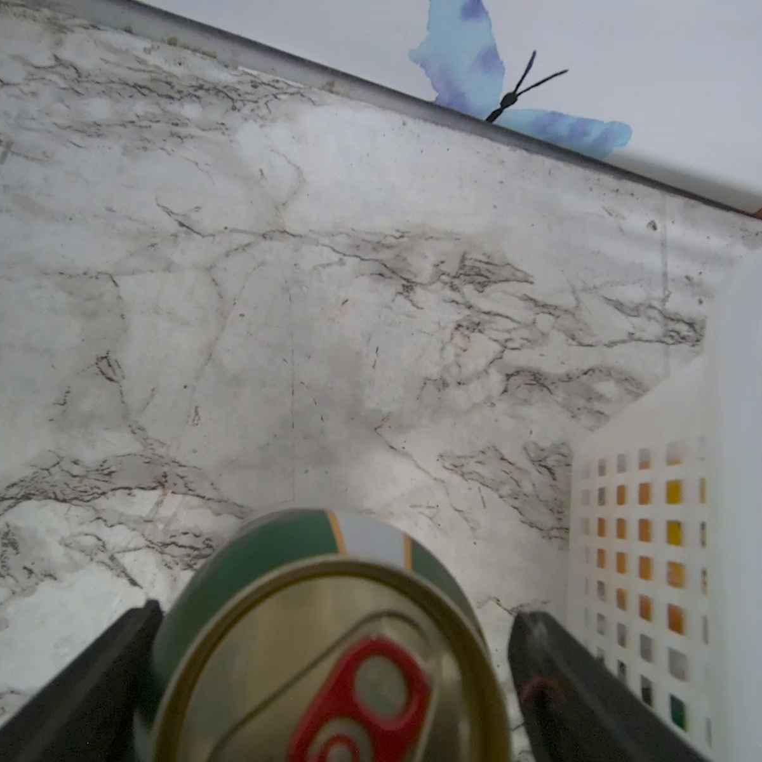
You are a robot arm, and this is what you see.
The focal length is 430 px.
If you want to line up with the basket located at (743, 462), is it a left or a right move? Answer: right
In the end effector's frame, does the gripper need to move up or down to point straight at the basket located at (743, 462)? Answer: up
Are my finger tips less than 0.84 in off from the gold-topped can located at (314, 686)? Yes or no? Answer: no
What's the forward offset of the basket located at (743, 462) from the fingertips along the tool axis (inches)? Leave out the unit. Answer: 0.4
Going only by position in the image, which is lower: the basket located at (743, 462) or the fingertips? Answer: the fingertips
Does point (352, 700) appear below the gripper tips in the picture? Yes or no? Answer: yes
